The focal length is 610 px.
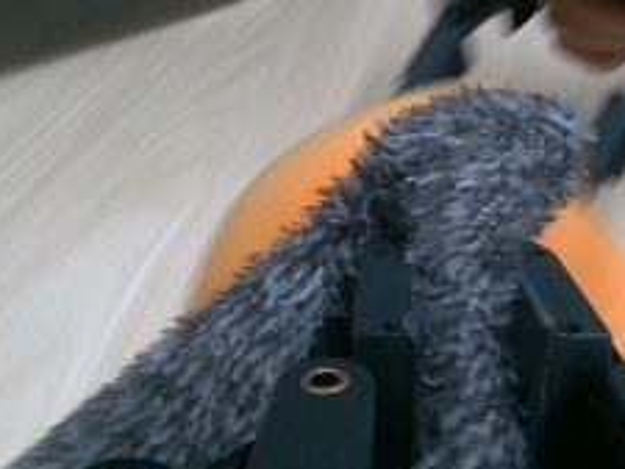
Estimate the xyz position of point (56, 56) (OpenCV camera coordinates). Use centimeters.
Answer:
(-12.7, -9.0, 32.6)

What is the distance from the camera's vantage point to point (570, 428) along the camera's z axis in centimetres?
7.4

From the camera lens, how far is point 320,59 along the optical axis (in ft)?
1.115

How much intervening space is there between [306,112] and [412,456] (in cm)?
24.7

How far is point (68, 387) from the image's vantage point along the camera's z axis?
0.207m

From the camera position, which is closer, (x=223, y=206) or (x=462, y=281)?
(x=462, y=281)

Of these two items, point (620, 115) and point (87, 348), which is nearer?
point (620, 115)

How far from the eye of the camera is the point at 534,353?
0.251ft

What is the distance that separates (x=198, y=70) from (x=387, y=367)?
0.278m

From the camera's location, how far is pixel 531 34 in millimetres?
371

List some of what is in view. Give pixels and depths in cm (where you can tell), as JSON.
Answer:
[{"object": "orange ball", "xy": [270, 206]}, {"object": "cloth", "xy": [465, 190], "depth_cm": 9.7}]

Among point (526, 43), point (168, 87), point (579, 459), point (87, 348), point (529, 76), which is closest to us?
point (579, 459)

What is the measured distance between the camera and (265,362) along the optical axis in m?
0.091

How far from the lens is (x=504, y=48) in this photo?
14.10 inches

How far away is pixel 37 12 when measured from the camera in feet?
1.074

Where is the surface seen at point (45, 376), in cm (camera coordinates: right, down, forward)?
(-8.5, 4.6, 20.9)

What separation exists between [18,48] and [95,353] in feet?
0.609
